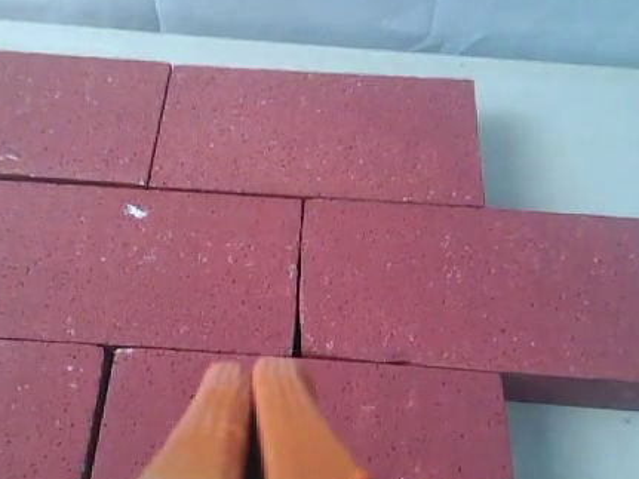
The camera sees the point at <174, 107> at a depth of 554 millimeters.
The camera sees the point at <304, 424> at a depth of 94 millimeters.
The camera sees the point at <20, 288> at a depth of 470 millimeters.
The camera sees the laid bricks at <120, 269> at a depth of 482 millimeters.
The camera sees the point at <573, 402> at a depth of 502 millimeters.
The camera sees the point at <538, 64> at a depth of 668 millimeters.
